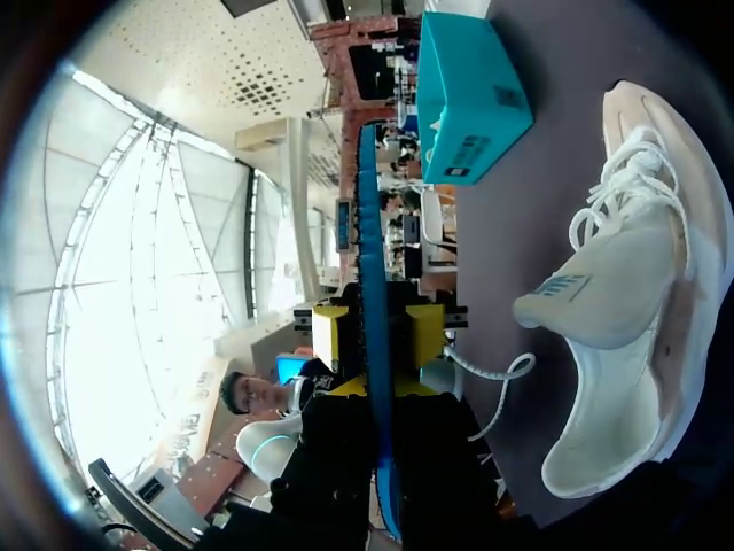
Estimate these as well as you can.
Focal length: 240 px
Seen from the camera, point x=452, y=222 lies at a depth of 2.226 m.
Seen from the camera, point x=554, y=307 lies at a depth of 0.067 m.
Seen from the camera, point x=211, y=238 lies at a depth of 6.185 m.
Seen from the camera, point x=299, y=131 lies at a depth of 5.864 m.
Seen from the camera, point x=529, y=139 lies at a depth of 0.280 m.
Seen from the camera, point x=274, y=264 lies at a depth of 7.873 m.
